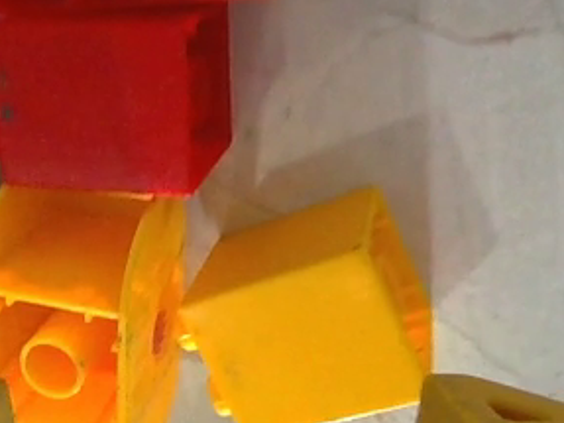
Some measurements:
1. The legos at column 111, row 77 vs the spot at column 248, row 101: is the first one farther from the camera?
no
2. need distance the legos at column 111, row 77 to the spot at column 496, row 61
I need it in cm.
7.4 centimetres
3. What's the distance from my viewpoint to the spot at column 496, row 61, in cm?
15.1 centimetres
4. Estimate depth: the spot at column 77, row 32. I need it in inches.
5.1 inches
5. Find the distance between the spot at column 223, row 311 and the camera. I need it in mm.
146 millimetres
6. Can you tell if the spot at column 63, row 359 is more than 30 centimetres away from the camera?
no
